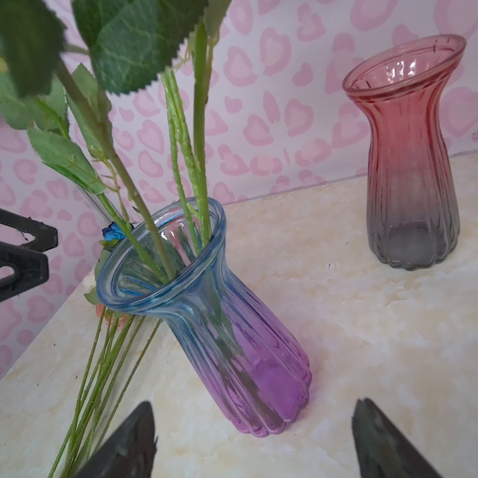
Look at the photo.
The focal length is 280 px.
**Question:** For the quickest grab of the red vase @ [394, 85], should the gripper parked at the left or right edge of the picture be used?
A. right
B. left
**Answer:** A.

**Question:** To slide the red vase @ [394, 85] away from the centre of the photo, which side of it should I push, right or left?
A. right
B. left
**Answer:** B.

